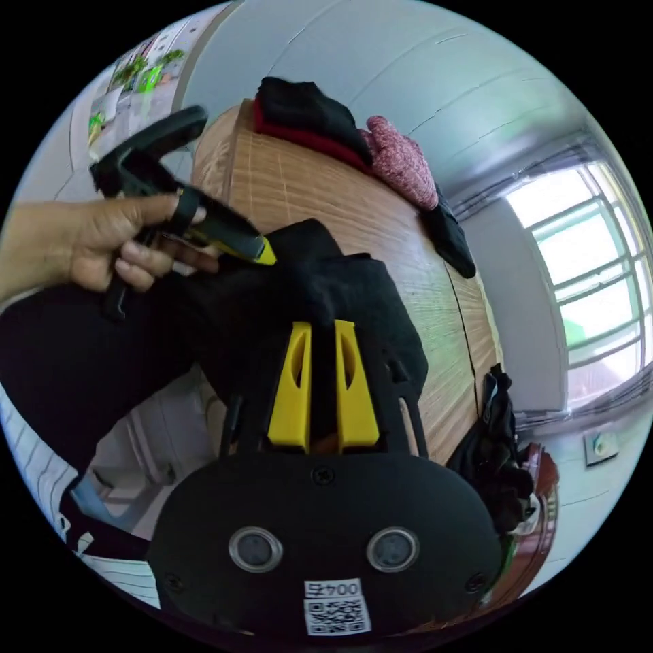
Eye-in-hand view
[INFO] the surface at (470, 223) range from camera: 1872 mm.
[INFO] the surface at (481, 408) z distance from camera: 710 mm.
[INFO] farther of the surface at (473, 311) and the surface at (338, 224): The surface at (473, 311).
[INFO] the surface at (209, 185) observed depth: 297 mm.
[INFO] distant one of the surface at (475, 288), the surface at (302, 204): The surface at (475, 288).
